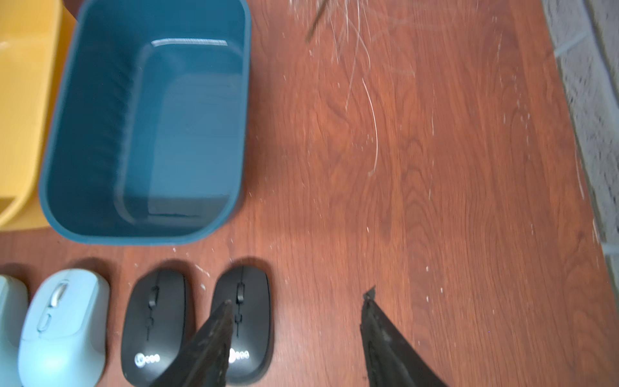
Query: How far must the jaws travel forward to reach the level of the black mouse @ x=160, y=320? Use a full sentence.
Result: In the pointing direction, the distance still to close between the jaws and the black mouse @ x=160, y=320 is 61mm.
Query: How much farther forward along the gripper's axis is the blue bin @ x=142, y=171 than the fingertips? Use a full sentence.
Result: Along where the gripper points, the separation between its tips and the blue bin @ x=142, y=171 is 160mm.
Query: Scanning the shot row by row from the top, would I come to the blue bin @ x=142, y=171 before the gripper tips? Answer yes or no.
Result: Yes.
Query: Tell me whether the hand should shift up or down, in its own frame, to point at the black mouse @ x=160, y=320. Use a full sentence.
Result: In the gripper's frame, the vertical direction toward the black mouse @ x=160, y=320 is down.
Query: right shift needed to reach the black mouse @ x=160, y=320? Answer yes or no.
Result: No.
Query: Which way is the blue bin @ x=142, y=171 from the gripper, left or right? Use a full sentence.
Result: The blue bin @ x=142, y=171 lies to the gripper's left.
